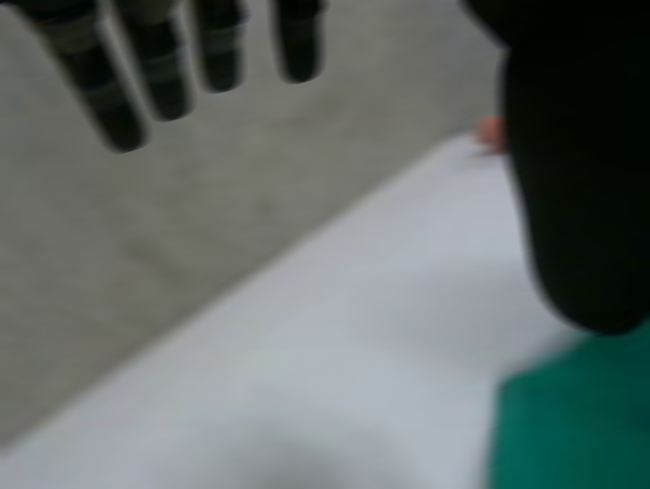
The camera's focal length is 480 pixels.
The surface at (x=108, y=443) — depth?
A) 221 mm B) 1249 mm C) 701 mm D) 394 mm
D)
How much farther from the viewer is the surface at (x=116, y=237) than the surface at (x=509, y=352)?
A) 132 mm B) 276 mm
B)
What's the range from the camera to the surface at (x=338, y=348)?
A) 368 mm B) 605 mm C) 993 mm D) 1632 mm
A)
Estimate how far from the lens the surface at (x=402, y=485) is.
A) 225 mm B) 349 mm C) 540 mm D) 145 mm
A)
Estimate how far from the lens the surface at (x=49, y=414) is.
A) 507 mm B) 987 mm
A)
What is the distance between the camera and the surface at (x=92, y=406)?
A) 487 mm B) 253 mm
A)
